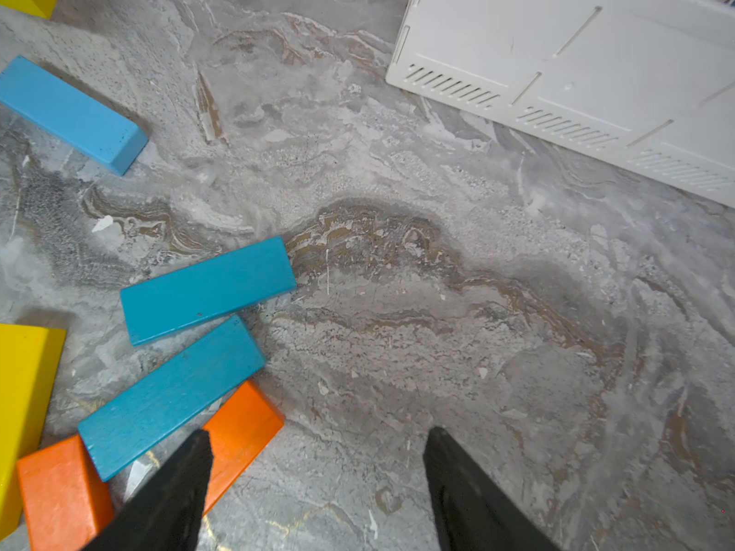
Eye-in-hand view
Pixel (325, 436) appears at a camera distance of 169 mm.
Pixel (251, 434) appears at a camera distance of 149 mm.
Pixel (489, 146) appears at a camera distance of 232 mm.
Pixel (144, 245) appears at a camera distance of 166 mm.
Pixel (681, 348) appears at a camera distance of 229 mm.
Pixel (304, 134) appears at a camera distance of 203 mm.
Measured from the camera, pixel (24, 410) is 128 mm away.
